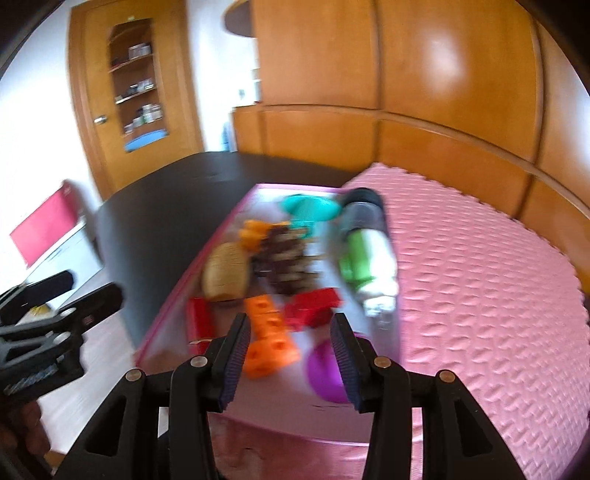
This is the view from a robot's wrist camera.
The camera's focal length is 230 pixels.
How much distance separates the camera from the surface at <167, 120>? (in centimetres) approx. 137.6cm
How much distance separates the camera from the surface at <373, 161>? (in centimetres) approx. 49.5cm
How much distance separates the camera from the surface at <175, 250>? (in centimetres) approx. 32.5cm
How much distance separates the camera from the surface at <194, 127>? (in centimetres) approx. 157.0cm
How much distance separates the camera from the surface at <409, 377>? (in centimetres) approx. 7.2cm
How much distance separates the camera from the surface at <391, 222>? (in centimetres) approx. 29.7cm
